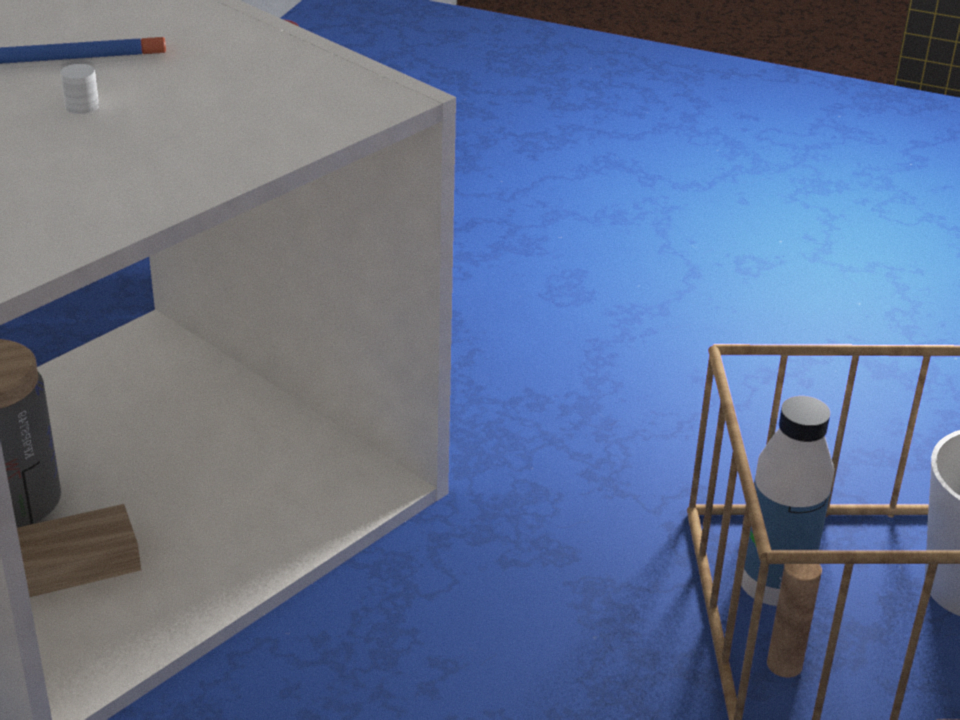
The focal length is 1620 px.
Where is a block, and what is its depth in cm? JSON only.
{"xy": [78, 550], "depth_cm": 103.5}
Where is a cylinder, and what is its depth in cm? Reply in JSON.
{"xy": [793, 618], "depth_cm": 97.9}
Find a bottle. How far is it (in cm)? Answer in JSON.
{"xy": [791, 489], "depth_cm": 100.3}
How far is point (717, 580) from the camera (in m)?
1.03
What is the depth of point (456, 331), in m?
1.31
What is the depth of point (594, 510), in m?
1.13
